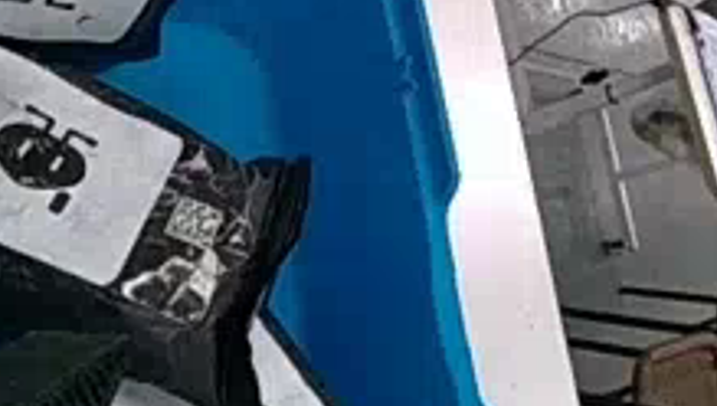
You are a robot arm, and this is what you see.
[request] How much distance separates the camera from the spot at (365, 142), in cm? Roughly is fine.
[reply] 28
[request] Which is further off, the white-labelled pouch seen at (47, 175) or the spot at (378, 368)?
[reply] spot at (378, 368)
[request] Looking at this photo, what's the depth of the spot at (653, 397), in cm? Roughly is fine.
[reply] 121
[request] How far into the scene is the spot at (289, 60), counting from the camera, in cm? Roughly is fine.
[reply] 30
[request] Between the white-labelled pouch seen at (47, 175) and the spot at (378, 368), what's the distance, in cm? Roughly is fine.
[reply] 14
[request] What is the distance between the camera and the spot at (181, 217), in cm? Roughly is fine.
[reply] 21
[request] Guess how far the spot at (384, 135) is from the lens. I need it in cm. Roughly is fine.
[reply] 27
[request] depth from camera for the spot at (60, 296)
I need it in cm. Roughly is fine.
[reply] 19
